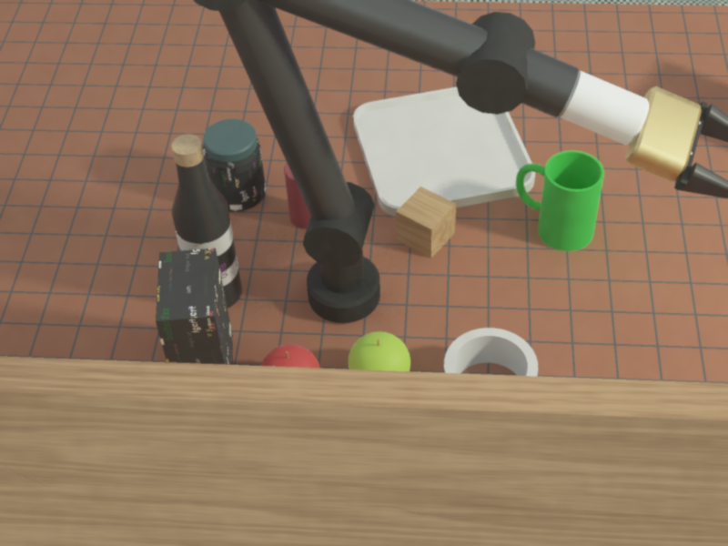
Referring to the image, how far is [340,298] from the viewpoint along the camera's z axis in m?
1.272

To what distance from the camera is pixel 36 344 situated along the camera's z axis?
1.289m

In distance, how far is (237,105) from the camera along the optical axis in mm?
1544

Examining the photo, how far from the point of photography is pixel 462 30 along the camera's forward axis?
3.328 ft

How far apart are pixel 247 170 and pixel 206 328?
0.293 m

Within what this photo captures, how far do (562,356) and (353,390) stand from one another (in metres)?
0.766

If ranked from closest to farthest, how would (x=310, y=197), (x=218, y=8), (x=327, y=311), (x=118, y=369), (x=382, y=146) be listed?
(x=118, y=369)
(x=218, y=8)
(x=310, y=197)
(x=327, y=311)
(x=382, y=146)

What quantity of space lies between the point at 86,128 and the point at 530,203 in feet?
1.953

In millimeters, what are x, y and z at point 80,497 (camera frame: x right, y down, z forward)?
(-148, 117, 599)

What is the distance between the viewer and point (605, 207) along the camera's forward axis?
1398mm

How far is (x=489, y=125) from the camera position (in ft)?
4.910

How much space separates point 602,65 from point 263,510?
112.4 cm

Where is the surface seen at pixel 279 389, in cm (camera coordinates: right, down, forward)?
(-3.8, 5.3, 52.3)

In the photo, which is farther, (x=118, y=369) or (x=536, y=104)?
(x=536, y=104)

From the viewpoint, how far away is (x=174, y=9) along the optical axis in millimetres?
1687

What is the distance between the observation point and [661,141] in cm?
102.9

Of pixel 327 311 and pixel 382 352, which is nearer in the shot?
pixel 382 352
